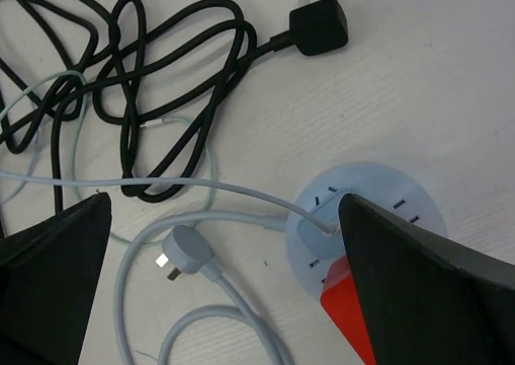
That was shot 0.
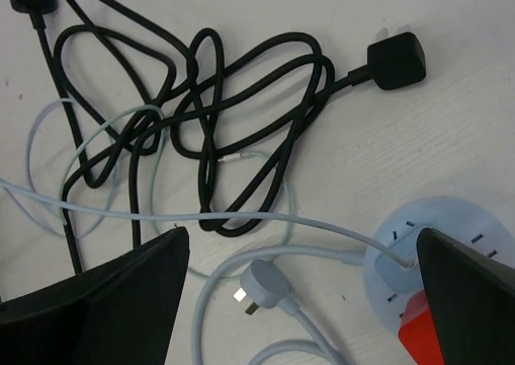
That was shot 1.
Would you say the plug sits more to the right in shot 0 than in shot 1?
no
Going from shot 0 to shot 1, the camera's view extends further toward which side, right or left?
left
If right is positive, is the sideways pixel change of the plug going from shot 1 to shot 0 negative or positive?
negative
